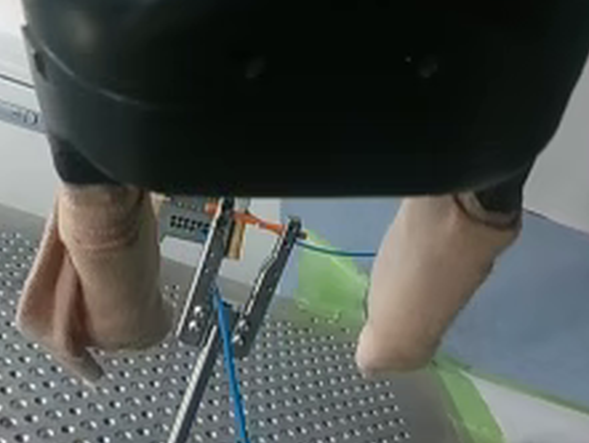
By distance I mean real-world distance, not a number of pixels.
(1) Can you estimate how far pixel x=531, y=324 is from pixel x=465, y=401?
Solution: ~11.4 inches
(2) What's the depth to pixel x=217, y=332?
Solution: ~13.2 inches
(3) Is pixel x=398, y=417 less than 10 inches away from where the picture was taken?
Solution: no
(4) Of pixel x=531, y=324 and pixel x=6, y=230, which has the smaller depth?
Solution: pixel x=6, y=230
